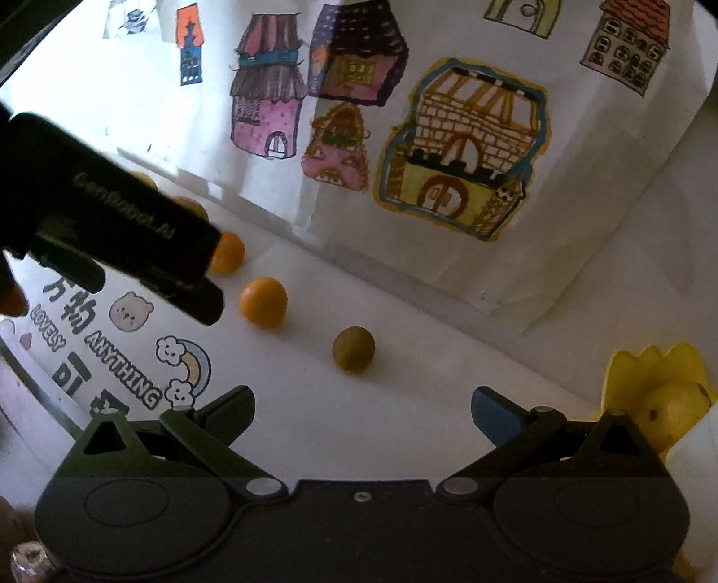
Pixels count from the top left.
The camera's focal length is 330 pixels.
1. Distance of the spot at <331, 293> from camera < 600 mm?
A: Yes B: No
A
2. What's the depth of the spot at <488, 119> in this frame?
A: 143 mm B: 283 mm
A
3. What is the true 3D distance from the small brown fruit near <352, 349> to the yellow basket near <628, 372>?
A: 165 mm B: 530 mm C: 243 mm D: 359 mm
A
